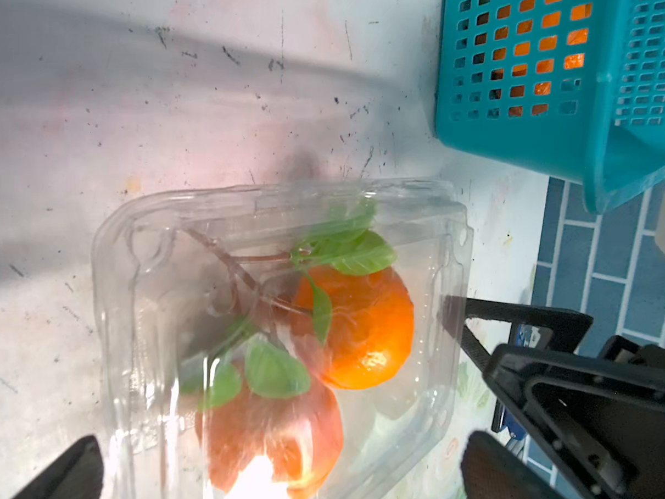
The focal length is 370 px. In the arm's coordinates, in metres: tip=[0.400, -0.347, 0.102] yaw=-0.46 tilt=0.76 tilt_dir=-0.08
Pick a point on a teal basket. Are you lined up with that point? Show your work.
Teal basket: at (571, 42)
Going straight down, the gripper lands at: (153, 321)
Gap right in the picture: about 0.189 m
Gap up in the picture: about 0.115 m
Picture right, in the arm's axes = (cos(yaw), sin(yaw)) = (cos(-0.46), sin(-0.46)) = (0.896, -0.444)
Picture up, in the arm's axes = (-sin(yaw), cos(yaw)) = (0.444, 0.896)
Move = gap right * picture right + gap up * picture up = 0.189 * (0.896, -0.444) + 0.115 * (0.444, 0.896) = (0.220, 0.019) m
Goal = tip + move = (0.400, -0.347) + (0.220, 0.019) = (0.620, -0.328) m
Distance to move = sqrt(0.220^2 + 0.019^2) = 0.221 m
Lined up (within 0.02 m)? 0.221 >= 0.02, so no
